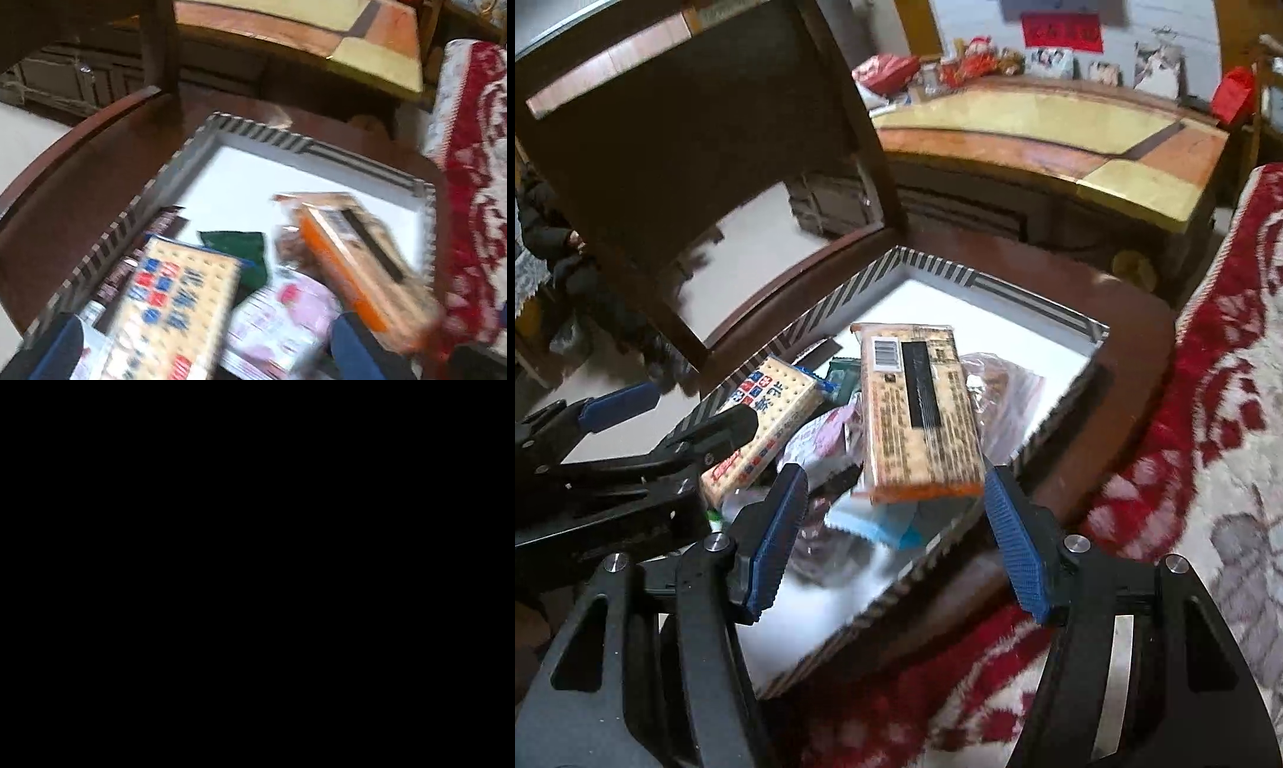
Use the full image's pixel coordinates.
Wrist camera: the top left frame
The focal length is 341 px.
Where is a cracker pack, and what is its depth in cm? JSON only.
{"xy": [166, 333], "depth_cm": 16.9}
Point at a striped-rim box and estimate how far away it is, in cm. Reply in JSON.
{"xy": [121, 222], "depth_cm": 24.1}
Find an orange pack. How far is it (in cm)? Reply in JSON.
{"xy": [365, 267], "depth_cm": 16.7}
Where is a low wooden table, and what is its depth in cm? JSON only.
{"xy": [294, 6], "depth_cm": 68.3}
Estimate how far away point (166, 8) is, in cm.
34.8
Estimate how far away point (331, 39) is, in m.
0.544
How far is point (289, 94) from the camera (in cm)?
60.6
